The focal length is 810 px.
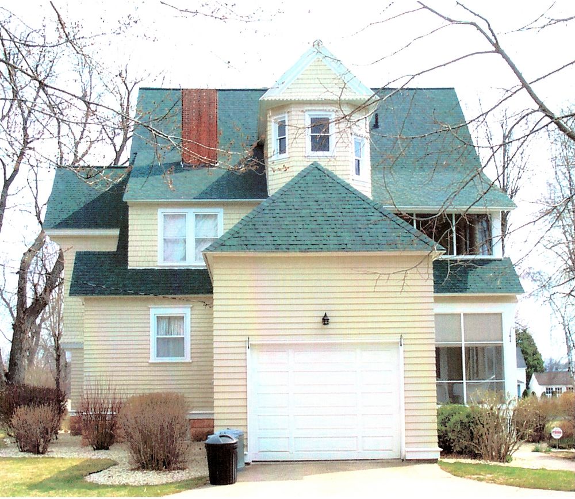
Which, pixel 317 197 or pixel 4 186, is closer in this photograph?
pixel 317 197

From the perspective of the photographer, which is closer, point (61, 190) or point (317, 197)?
point (317, 197)

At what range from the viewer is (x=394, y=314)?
16.3 m

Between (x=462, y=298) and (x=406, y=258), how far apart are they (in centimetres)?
692

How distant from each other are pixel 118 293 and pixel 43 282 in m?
18.5

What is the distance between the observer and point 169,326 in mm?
23297

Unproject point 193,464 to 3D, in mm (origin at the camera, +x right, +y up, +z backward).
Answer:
(-1918, -4381, -16625)

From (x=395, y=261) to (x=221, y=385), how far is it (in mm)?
4276

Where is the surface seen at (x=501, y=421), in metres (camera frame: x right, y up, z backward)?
(4.56, -3.66, -17.34)

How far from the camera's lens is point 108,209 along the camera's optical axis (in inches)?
1030

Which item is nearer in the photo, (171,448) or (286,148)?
(171,448)

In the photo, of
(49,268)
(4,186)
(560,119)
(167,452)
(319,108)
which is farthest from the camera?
(49,268)

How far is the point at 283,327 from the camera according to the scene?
16266 mm

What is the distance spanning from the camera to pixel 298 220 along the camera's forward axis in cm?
1700

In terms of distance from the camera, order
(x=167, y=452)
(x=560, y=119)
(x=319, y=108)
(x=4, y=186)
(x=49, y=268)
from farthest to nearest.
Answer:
(x=49, y=268) → (x=4, y=186) → (x=319, y=108) → (x=167, y=452) → (x=560, y=119)

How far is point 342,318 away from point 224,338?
2.38 metres

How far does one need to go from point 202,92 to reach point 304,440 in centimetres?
1382

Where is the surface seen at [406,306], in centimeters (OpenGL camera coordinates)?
(238, -114, -1634)

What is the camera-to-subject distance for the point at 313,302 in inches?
644

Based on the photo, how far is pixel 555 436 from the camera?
795 inches

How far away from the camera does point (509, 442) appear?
17.3 meters

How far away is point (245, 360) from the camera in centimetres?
1611

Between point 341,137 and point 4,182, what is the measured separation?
2251 centimetres
